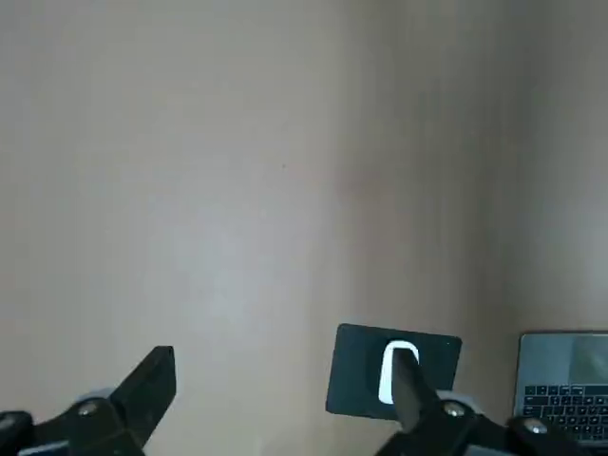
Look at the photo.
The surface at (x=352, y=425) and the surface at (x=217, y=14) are 685 millimeters apart.
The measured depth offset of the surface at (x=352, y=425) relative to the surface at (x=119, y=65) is 94 millimeters.
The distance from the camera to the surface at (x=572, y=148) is 558 millimeters.
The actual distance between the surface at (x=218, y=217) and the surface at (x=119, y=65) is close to 264 millimeters.
